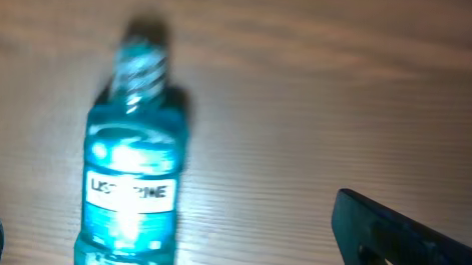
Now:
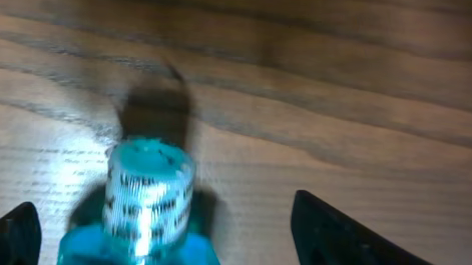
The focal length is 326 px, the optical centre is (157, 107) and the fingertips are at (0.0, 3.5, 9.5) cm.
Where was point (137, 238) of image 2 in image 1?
[128, 94]
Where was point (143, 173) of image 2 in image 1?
[132, 53]
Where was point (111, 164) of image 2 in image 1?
[116, 52]
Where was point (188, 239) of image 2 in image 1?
[166, 112]
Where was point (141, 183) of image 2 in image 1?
[130, 59]
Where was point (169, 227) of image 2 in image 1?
[147, 87]
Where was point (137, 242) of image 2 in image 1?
[128, 96]
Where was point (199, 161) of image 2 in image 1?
[176, 65]
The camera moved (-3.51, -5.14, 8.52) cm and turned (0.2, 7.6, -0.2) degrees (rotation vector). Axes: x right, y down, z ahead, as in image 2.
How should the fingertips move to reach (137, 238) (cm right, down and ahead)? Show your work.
Same point in image 1: (128, 94)
Lens distortion: small
Without the rotation = (128, 94) rotated by (-0.2, -7.6, 0.2) degrees = (84, 95)
Parallax in y = 95 - 238 = -143 px
Pixels from centre = 95 - 107 = -12 px
Depth = (focal length * move down - pixels from centre * move ahead) / parallax = (326 * (-5.14) - (-12) * 8.52) / (-143) = (-1675.64 - (-102.24)) / (-143) = -1573.4 / (-143) = 11.0 cm
Right of the camera = (x - centre x) * depth / focal length = (137 - 157) * 11.0 / 326 = -0.7 cm
Down from the camera = (y - centre y) * depth / focal length = (238 - 107) * 11.0 / 326 = 4.4 cm
Offset = (right, down, depth) - fingertips = (-0.7, 4.4, 11.0) - (0.0, 3.5, 9.5) = (-0.7, 0.9, 1.5) cm
Between the fingers? maybe
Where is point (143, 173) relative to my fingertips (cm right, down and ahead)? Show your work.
Same point in image 1: (132, 53)
Lens distortion: small
Without the rotation = (132, 53) rotated by (-0.2, -7.6, 0.2) degrees = (88, 53)
Parallax in y = 53 - 173 = -120 px
Pixels from centre = 53 - 107 = -54 px
Depth = (focal length * move down - pixels from centre * move ahead) / parallax = (326 * (-5.14) - (-54) * 8.52) / (-120) = (-1675.64 - (-460.08)) / (-120) = -1215.56 / (-120) = 10.1 cm
Right of the camera = (x - centre x) * depth / focal length = (143 - 157) * 10.1 / 326 = -0.4 cm
Down from the camera = (y - centre y) * depth / focal length = (173 - 107) * 10.1 / 326 = 2.0 cm
Offset = (right, down, depth) - fingertips = (-0.4, 2.0, 10.1) - (0.0, 3.5, 9.5) = (-0.4, -1.5, 0.6) cm
Between the fingers? maybe
